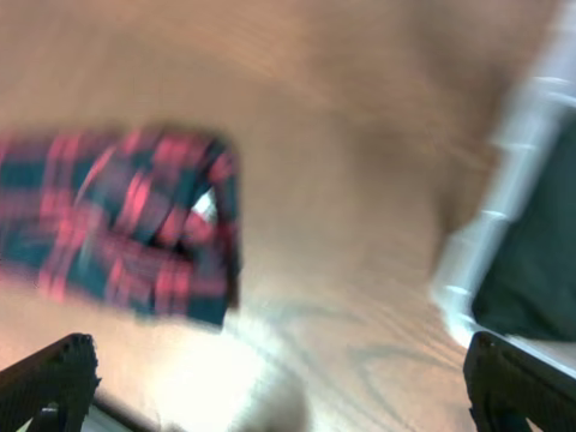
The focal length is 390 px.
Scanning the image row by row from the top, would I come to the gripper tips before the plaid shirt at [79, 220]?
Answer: no
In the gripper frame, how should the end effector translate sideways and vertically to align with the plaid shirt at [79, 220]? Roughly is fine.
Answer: 8 inches to the left and 4 inches down
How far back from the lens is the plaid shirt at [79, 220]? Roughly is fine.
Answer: 15 inches
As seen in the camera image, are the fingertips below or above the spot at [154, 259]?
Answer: below
